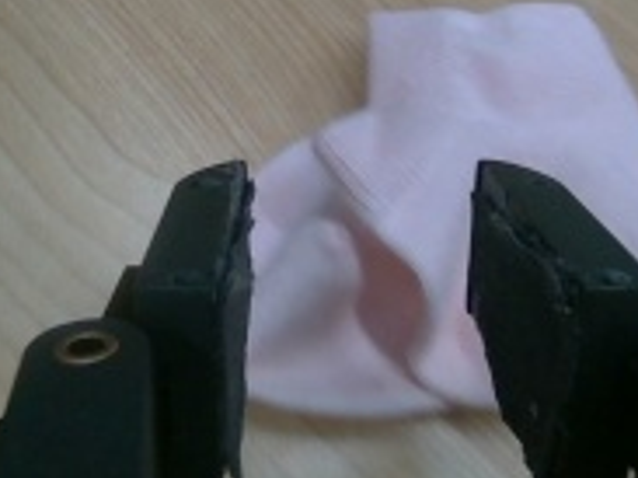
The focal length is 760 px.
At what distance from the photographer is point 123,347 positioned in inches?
2.78

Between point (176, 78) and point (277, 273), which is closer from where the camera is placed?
point (277, 273)

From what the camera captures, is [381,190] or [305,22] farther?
[305,22]

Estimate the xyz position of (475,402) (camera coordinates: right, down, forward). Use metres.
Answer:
(0.028, 0.029, 0.139)

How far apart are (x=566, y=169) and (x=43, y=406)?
115 mm

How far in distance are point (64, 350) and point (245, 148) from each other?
4.08 inches

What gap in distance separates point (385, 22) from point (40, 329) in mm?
100

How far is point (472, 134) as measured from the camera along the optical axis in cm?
14.8

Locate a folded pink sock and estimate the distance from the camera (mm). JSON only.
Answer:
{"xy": [517, 106], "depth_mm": 157}

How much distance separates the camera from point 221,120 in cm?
17.2

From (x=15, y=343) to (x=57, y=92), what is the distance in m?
0.061

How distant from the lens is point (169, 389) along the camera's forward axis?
7.6cm

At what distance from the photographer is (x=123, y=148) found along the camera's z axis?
0.547ft

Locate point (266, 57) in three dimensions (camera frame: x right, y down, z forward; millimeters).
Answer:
(-13, -44, 182)

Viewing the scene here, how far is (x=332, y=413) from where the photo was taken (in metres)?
0.142

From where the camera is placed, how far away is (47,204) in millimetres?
159

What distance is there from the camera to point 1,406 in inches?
5.45

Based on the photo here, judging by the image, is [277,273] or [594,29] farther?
[594,29]
